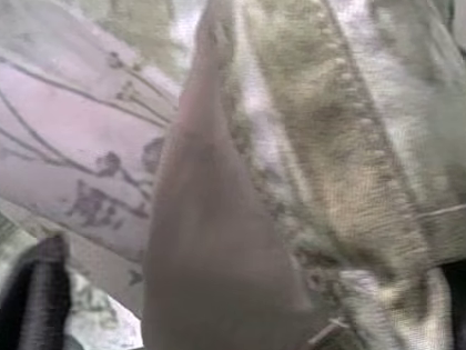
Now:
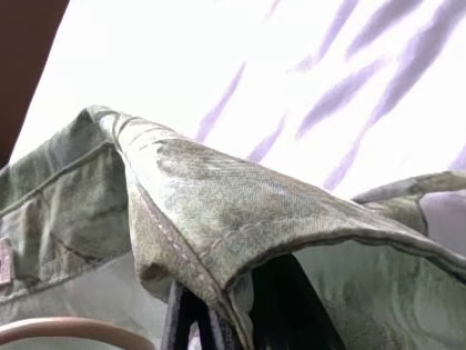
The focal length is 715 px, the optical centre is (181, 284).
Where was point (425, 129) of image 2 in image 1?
out of view
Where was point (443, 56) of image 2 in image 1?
out of view
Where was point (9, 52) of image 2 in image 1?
out of view
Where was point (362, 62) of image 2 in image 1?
out of view
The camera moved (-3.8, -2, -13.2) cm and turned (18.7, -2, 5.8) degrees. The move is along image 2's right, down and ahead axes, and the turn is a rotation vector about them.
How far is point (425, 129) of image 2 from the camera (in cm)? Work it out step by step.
Match in image 1: out of view, so can't triangulate
Estimated depth ≈ 32.7 cm
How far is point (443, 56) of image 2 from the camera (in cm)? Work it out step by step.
Match in image 1: out of view, so can't triangulate
Estimated depth ≈ 32.9 cm
